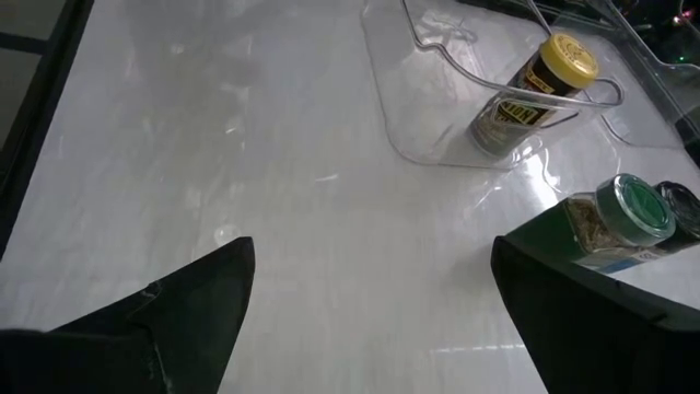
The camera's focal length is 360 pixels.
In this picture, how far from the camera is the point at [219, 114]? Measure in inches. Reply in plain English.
The distance from the camera to the point at [219, 114] comes out to 11.2 inches.
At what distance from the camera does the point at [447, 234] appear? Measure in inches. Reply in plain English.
Relative to the camera, the point at [447, 234] sits at a depth of 11.6 inches.
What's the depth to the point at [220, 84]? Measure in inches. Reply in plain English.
In this image, the depth of the point at [220, 84] is roughly 11.8 inches.
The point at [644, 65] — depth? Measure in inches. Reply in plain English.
Along the camera's viewing axis, the point at [644, 65] is 21.7 inches out.
